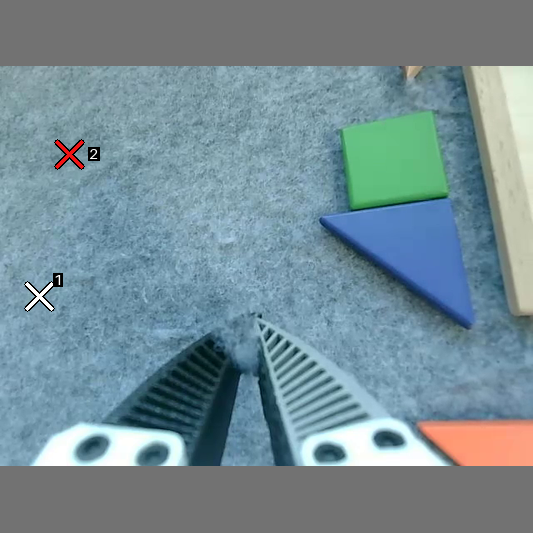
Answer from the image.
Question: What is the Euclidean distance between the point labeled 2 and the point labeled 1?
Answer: ~72 mm.

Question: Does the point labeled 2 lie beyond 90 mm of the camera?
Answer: Yes.

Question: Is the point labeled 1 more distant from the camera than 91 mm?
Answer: Yes.

